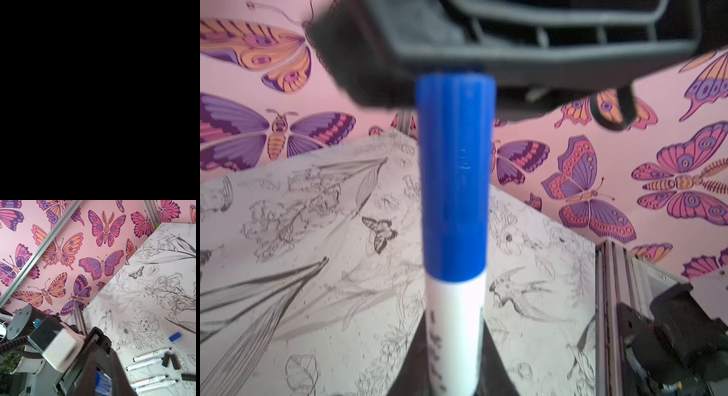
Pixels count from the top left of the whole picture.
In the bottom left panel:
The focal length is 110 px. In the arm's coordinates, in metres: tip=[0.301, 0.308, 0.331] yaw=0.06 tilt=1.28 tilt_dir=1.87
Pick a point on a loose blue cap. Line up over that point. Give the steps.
Loose blue cap: at (175, 336)
Going straight down, the gripper lands at: (180, 386)
Gap right in the image ~ 0.035 m, after correcting for the viewing angle (in raw pixels, the point is left of the landing spot)
Gap up in the image ~ 0.109 m
Image right, in the arm's axes = (cos(yaw), sin(yaw)) = (cos(0.06), sin(0.06)) = (0.998, 0.060)
Image up, in the arm's axes = (-sin(yaw), cos(yaw)) = (-0.060, 0.998)
Move = gap right * image right + gap up * image up = 0.035 * (0.998, 0.060) + 0.109 * (-0.060, 0.998) = (0.028, 0.111) m
Goal = tip + move = (0.301, 0.308) + (0.028, 0.111) = (0.329, 0.419) m
Distance to move = sqrt(0.028**2 + 0.111**2) = 0.114 m
Lined up before moving (within 0.02 m)? 0.114 >= 0.02, so no
